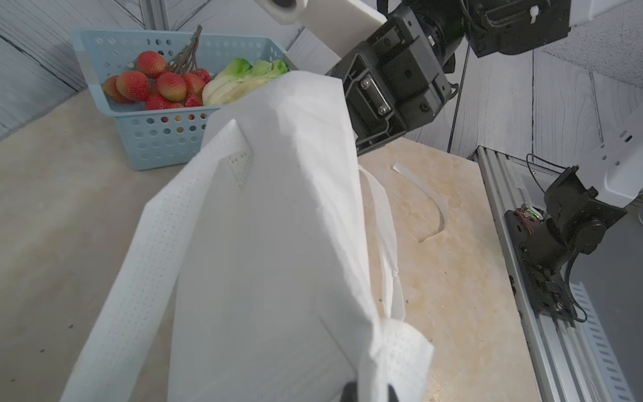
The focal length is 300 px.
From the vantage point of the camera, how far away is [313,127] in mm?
139

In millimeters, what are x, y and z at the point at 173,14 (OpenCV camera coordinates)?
(-268, -322, 612)

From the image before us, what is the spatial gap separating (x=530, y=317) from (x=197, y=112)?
0.512 meters

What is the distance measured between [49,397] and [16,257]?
0.441ft

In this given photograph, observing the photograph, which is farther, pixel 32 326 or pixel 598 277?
pixel 598 277

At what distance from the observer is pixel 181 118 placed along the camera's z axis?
400 mm

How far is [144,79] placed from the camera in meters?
0.467

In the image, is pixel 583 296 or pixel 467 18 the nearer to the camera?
pixel 467 18

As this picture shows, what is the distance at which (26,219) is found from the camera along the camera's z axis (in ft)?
1.116

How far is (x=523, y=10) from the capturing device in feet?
0.705

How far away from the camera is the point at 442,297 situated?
0.371 meters

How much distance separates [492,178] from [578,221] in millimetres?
219

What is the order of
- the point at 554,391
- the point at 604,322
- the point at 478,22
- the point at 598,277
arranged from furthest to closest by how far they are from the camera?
1. the point at 598,277
2. the point at 604,322
3. the point at 554,391
4. the point at 478,22

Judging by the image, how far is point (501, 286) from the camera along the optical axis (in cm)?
40.4

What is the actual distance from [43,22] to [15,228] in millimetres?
275

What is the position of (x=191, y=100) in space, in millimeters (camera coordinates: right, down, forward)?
(-188, -137, 478)

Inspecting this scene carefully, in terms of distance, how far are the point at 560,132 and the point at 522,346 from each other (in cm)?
53.2

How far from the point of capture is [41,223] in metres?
0.340

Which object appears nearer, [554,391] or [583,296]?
[554,391]

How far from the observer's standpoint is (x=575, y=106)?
0.612 metres

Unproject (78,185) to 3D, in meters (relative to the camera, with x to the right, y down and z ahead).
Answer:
(-0.274, -0.015, 0.379)

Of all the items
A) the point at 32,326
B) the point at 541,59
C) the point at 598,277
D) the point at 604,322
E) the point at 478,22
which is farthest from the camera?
the point at 541,59

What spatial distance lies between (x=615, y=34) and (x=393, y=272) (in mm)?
639
